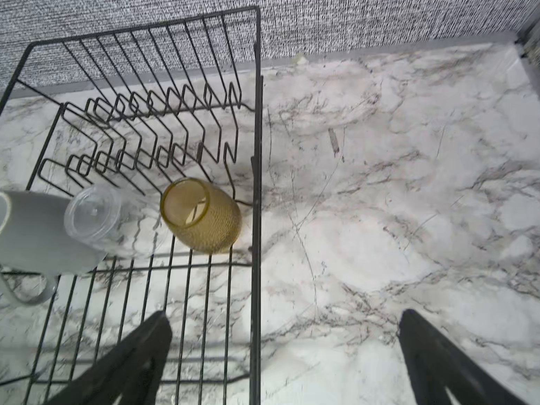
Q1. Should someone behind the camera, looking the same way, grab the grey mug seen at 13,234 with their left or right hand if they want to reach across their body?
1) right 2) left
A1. 1

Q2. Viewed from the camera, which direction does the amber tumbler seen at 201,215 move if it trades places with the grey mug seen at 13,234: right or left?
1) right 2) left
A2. 2

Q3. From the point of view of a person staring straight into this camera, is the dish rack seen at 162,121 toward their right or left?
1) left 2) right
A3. 2

